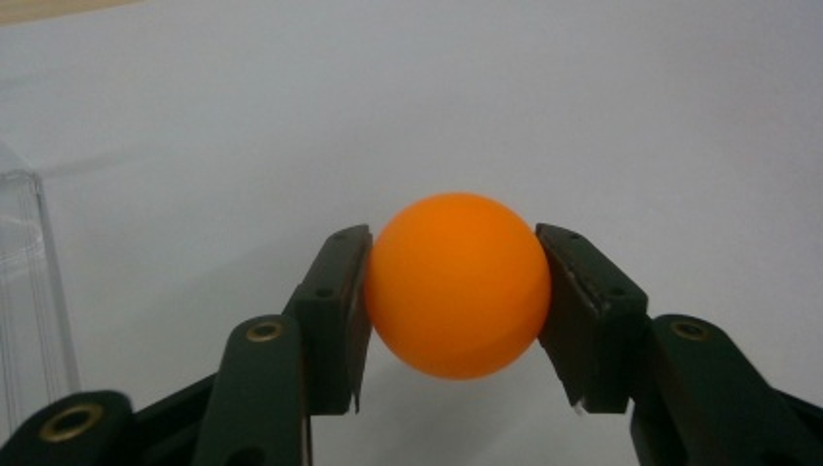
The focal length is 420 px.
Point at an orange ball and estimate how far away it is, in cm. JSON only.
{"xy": [459, 282], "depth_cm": 6.9}
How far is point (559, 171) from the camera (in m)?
0.209
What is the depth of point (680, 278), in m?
0.184
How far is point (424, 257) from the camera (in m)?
0.070
